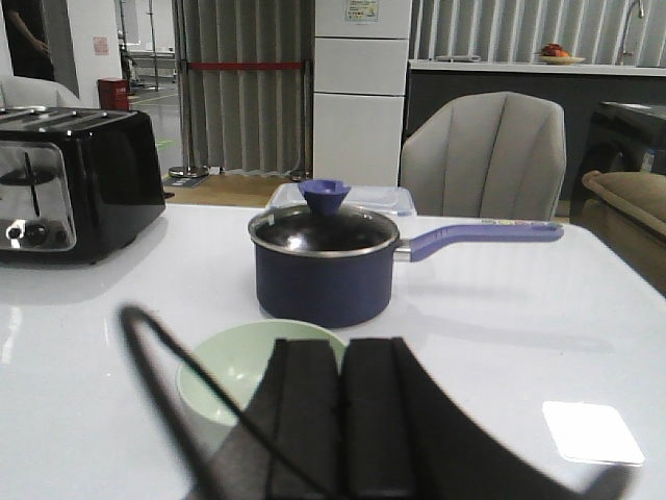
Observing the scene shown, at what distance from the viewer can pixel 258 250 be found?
553 millimetres

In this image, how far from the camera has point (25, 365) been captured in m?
0.479

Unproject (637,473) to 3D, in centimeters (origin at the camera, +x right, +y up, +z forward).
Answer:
(22.3, -17.1, 37.4)

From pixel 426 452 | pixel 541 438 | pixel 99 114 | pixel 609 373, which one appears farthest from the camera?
pixel 99 114

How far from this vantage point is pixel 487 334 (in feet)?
1.795

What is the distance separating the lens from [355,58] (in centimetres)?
311.9

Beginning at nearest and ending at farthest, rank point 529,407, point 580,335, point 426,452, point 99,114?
point 426,452, point 529,407, point 580,335, point 99,114

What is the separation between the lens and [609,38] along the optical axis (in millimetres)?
3495

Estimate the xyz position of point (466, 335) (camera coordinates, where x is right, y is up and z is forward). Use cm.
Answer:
(14.5, -10.4, 54.4)

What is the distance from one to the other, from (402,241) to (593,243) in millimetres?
400

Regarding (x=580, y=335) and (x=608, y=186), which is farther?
(x=608, y=186)

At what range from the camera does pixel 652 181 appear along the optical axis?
1439mm

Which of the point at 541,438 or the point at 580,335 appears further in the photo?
the point at 580,335

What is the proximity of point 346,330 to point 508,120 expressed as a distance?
117.8cm

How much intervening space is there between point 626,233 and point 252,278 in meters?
1.236

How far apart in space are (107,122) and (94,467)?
1.588ft

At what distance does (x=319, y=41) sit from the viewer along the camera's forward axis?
3.121m

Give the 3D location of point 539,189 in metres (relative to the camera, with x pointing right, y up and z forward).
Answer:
(0.568, 0.132, 1.395)

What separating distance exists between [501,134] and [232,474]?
157.9 cm

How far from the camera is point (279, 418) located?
0.287 feet

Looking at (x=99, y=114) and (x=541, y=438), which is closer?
(x=541, y=438)

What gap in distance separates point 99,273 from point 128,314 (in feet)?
0.414

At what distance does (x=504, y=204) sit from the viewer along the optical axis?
5.004ft
